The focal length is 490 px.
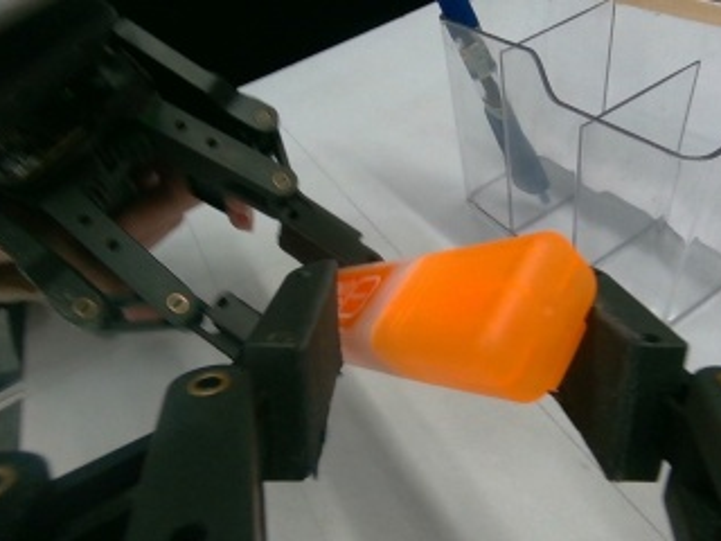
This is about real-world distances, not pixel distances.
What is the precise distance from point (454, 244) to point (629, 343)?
0.187 m

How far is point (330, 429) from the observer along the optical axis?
19.9cm

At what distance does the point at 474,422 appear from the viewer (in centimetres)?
18.4

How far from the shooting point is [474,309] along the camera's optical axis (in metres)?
0.076

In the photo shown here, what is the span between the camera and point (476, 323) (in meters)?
0.075

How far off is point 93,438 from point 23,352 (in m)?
0.089

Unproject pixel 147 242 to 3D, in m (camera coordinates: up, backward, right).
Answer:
(0.011, -0.196, -0.082)

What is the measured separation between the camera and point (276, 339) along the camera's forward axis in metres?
0.072

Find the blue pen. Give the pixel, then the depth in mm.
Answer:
[501,102], 194 mm

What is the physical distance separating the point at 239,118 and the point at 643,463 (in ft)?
0.459

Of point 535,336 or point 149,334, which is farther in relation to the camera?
point 149,334

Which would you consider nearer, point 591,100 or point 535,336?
point 535,336

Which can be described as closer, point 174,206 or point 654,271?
point 654,271

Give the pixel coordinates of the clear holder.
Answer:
(652, 136)

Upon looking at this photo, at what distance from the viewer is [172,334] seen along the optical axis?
0.261 meters

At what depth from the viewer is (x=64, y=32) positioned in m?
0.136

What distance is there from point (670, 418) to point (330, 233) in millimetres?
105

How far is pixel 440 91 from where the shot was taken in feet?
1.213

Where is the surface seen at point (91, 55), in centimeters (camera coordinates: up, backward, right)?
(6.2, -14.5, -7.7)
